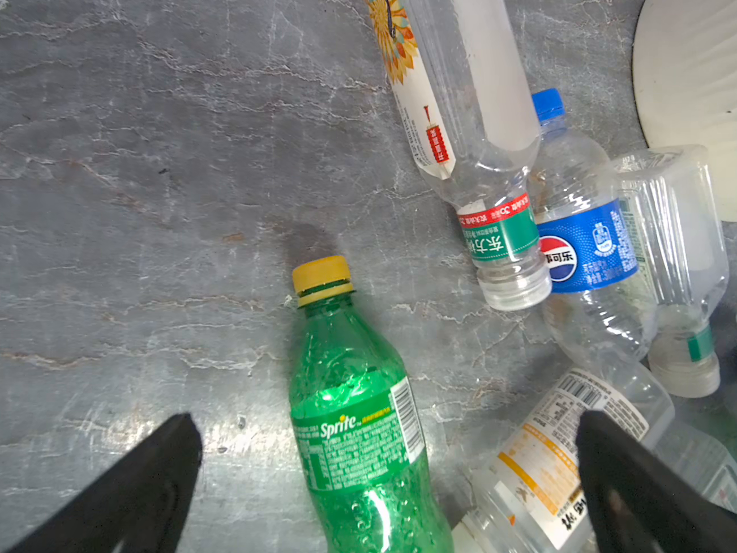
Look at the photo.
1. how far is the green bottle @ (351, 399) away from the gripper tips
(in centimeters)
roughly 8.2 centimetres
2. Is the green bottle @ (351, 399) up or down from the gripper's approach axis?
down
